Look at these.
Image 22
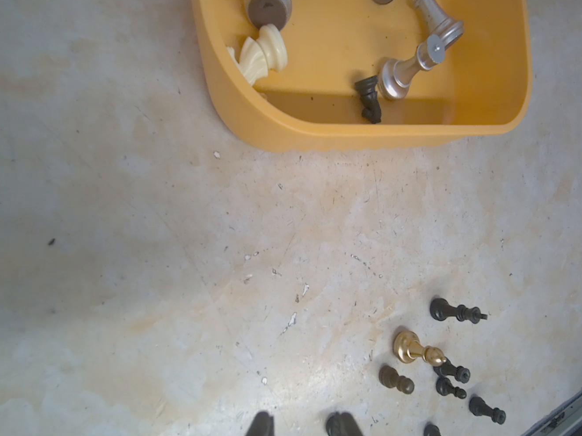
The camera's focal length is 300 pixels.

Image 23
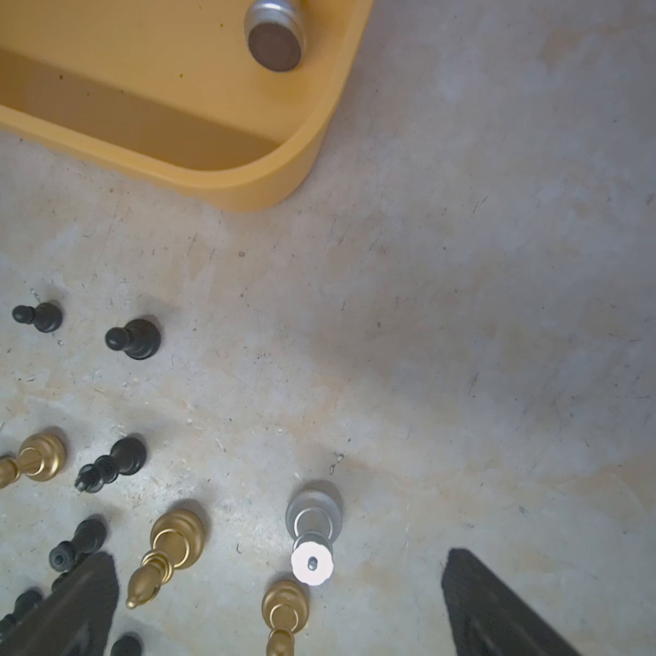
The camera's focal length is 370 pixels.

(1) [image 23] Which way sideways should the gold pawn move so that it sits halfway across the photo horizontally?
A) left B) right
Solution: B
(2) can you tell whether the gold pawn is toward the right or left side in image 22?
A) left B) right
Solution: B
